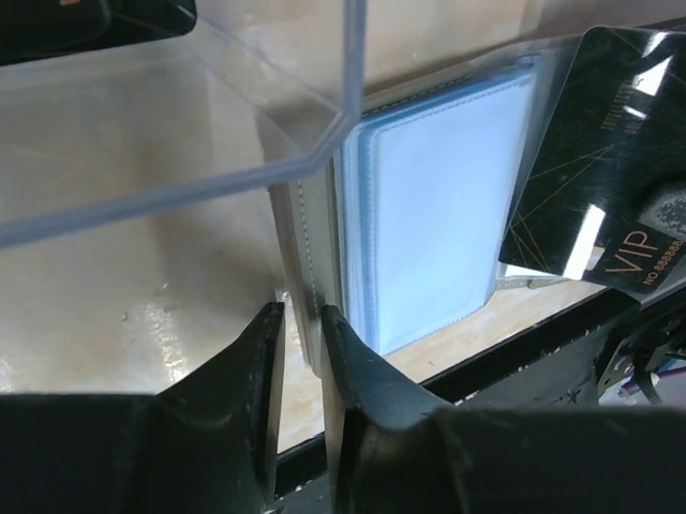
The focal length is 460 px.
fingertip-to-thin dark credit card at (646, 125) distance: 114 mm
